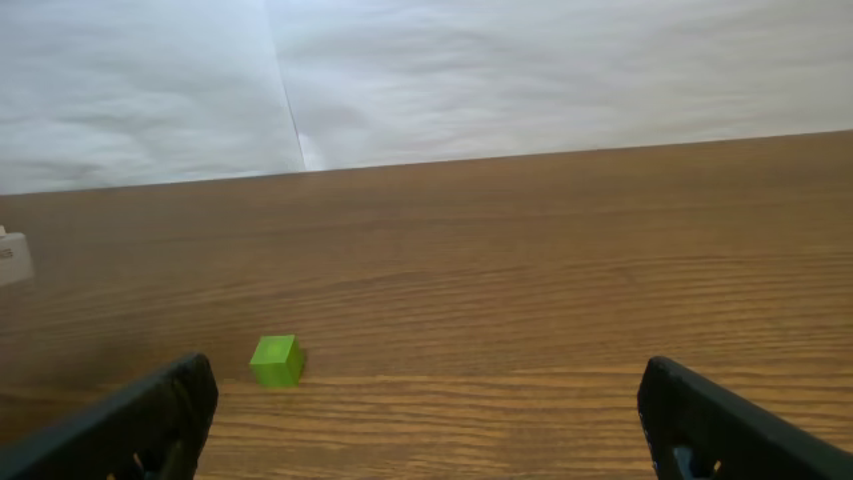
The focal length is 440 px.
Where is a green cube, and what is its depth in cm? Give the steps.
Pixel: (277, 360)
Edge pixels: (251, 361), (303, 361)
Size in the image = 303 - 251 = 52 px
Physical size ≈ 3.6 cm
Distance = focal length * physical size / size in the image = 440 * 3.6 / 52 = 30.5 cm
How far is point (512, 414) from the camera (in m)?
0.279
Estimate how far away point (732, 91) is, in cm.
56.5
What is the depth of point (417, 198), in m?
0.547
